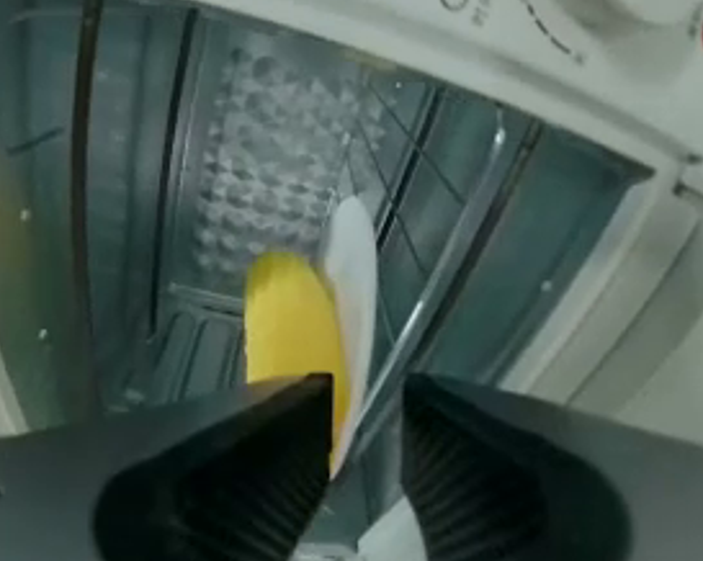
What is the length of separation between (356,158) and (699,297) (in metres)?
0.287

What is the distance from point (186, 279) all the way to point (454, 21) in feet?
1.271

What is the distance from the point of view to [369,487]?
29.2 centimetres

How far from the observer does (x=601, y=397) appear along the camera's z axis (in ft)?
0.554

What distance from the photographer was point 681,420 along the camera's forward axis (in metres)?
0.130

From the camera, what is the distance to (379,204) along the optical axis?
14.10 inches

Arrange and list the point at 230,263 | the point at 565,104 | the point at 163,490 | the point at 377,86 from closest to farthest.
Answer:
the point at 163,490
the point at 565,104
the point at 377,86
the point at 230,263

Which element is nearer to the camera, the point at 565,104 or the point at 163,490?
the point at 163,490

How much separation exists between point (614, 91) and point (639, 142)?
0.026 meters

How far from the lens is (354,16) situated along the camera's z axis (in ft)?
0.237

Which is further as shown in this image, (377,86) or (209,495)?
(377,86)

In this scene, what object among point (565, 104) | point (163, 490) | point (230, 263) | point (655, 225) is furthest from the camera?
point (230, 263)

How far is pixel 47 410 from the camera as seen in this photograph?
0.618 feet

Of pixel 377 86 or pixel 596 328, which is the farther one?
pixel 377 86

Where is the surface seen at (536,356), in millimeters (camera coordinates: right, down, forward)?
(85, 38, 174)

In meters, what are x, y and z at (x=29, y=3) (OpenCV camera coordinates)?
(-0.099, -0.076, 0.076)

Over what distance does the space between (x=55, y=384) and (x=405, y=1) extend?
241mm

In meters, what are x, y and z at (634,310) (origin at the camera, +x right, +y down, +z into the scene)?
(0.123, 0.018, 0.151)

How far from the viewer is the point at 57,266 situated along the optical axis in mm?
154

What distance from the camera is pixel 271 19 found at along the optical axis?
2.91 inches

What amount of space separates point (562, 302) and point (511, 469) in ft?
0.366

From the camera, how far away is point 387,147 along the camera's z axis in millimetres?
332

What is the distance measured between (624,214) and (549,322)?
0.192ft
